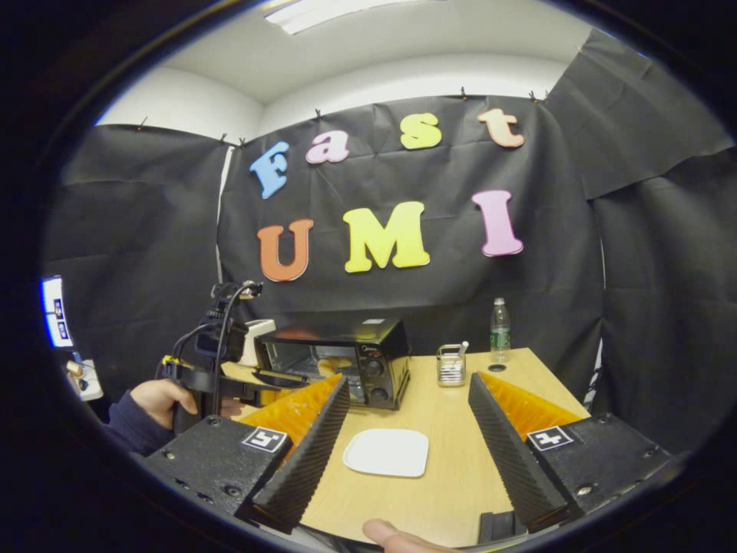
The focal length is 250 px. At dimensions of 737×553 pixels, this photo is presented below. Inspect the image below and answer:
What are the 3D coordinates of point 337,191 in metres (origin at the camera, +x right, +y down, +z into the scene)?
(-0.161, -0.463, 1.134)

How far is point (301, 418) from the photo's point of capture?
97mm

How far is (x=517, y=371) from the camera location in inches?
21.03

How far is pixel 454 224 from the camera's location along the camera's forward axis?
0.929m

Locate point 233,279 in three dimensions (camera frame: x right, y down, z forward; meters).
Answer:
(-0.779, 0.018, 1.275)

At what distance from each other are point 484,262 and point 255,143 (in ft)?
5.785

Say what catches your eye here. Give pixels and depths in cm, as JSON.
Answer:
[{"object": "small holder", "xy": [451, 364], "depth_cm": 58.2}]

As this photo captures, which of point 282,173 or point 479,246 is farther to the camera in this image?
point 282,173

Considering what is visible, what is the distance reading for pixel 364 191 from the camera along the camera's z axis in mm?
1086

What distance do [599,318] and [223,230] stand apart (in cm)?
202.1

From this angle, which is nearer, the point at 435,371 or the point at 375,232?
the point at 435,371

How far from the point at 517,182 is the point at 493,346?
0.748 metres

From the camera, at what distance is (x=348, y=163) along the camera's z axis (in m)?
1.136

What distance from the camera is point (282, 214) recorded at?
1.227m

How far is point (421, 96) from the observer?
1097 millimetres

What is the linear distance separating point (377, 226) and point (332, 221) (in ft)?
0.726

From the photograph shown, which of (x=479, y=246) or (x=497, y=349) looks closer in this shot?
(x=497, y=349)

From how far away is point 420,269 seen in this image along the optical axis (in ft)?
3.163
